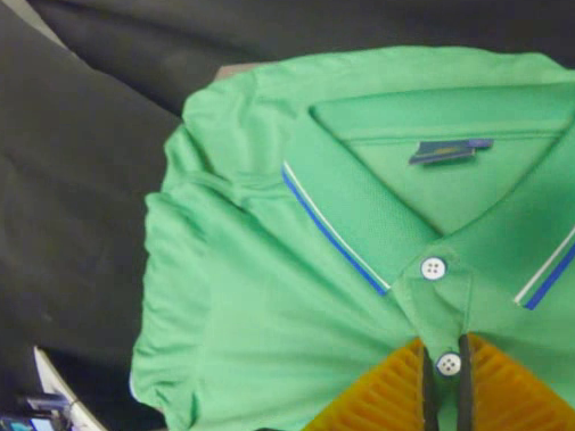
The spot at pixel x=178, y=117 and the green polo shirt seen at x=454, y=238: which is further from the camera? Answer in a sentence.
That would be the spot at pixel x=178, y=117.
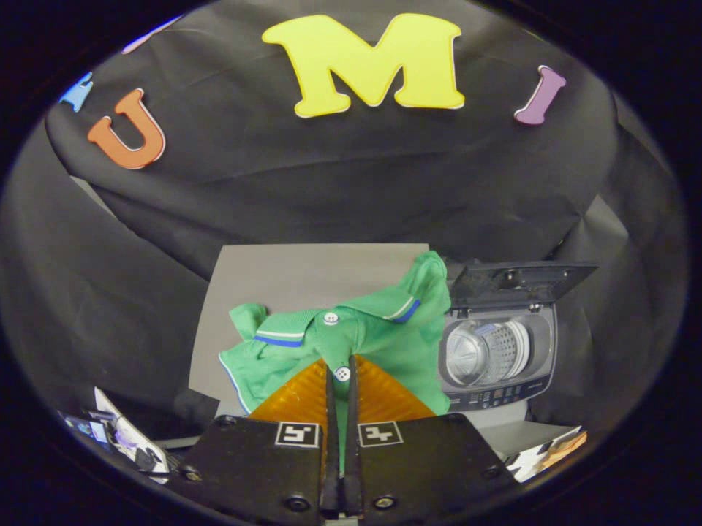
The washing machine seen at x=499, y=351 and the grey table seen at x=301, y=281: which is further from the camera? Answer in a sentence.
That would be the washing machine.
